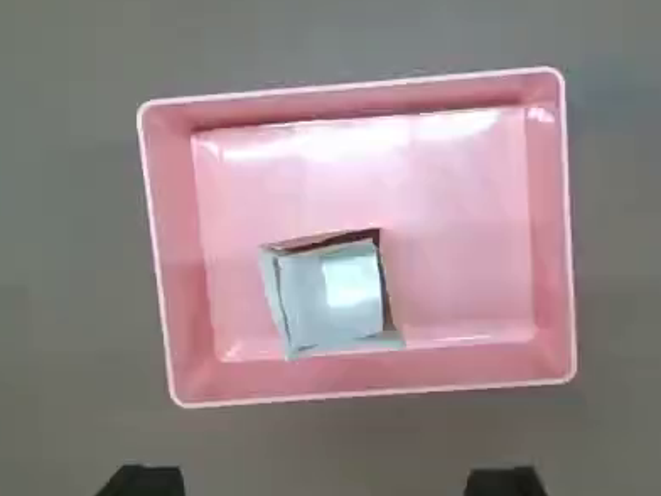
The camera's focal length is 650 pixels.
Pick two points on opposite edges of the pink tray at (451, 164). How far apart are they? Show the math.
True span ~ 32.2 cm
Opposite edges: (156, 258), (569, 223)
Span in pixels = sqrt((569 - 156)**2 + (258 - 223)**2) = 414 px
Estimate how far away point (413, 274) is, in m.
0.601
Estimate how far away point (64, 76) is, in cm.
58.9
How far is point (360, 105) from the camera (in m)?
0.548
